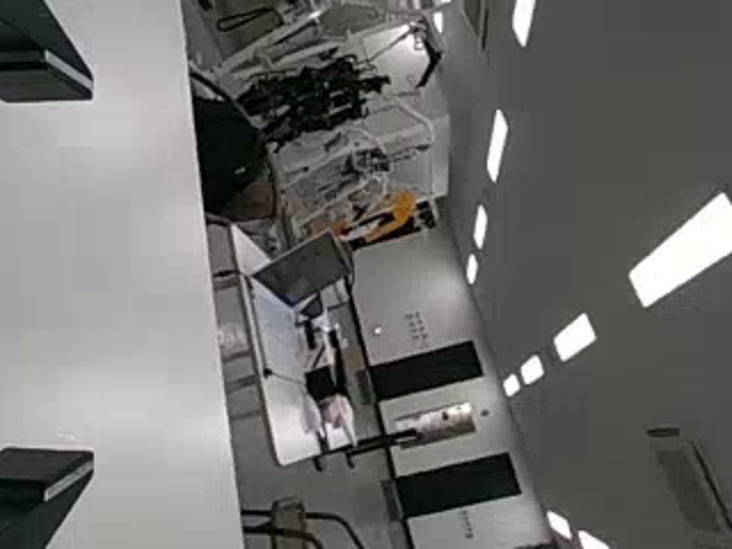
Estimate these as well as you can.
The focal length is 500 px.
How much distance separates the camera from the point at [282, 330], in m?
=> 1.37 m, roughly.
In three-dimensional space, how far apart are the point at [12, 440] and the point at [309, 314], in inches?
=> About 51 in.
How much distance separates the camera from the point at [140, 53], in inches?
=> That's 25 in.
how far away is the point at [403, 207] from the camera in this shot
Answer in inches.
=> It's roughly 262 in from the lens.
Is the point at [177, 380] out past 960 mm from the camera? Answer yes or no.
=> No
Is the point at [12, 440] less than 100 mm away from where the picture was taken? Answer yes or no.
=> No
